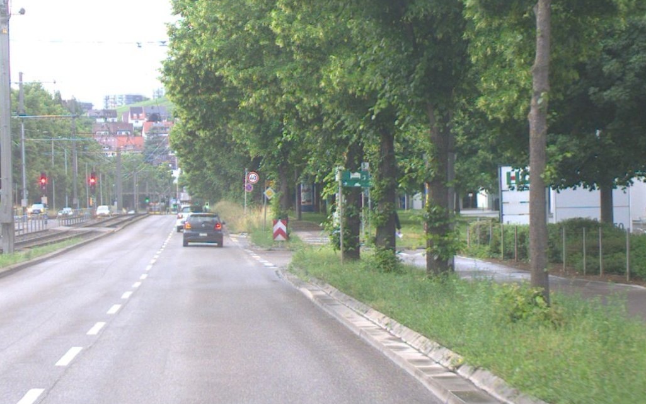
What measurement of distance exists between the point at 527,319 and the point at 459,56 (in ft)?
31.3

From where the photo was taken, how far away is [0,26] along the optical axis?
63.3 m

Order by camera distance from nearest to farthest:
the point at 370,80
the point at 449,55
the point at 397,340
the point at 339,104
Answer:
1. the point at 397,340
2. the point at 449,55
3. the point at 370,80
4. the point at 339,104

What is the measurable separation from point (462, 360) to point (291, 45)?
74.5 feet

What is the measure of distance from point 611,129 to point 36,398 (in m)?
27.8

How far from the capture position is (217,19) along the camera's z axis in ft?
145

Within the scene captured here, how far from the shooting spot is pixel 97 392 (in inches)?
729

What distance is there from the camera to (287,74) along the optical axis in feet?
139

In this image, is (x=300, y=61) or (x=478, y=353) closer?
(x=478, y=353)

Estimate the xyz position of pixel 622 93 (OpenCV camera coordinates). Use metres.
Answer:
(5.64, -2.02, 40.94)

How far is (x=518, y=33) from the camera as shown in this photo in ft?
101

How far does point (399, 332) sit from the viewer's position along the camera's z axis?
26.1m

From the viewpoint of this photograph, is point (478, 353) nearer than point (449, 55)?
Yes

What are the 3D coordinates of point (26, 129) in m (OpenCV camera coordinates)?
(-8.70, -2.11, 63.19)

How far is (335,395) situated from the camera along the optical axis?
718 inches

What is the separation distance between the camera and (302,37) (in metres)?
40.7

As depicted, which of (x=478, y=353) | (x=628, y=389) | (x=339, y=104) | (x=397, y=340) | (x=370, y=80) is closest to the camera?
(x=628, y=389)

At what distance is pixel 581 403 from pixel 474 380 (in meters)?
4.41

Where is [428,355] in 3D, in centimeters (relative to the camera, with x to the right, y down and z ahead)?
(107, 154, 2190)

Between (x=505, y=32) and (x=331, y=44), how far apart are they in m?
10.5

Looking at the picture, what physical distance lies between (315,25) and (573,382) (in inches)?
987

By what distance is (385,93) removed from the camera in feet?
134
